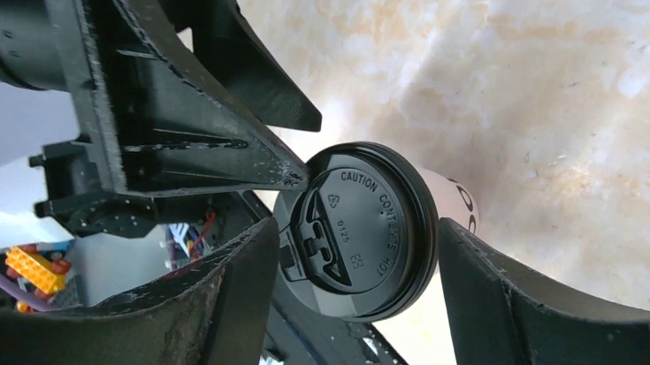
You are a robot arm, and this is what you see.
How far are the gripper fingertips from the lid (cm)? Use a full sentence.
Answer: The distance from the fingertips to the lid is 2.3 centimeters.
